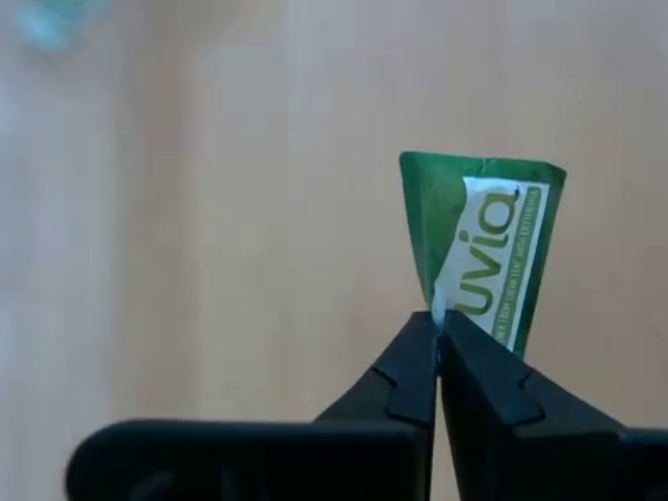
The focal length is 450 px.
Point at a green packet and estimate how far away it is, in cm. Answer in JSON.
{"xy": [480, 201], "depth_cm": 10.1}
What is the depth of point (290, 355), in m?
0.176
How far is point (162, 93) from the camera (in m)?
0.210
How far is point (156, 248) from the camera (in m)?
0.199
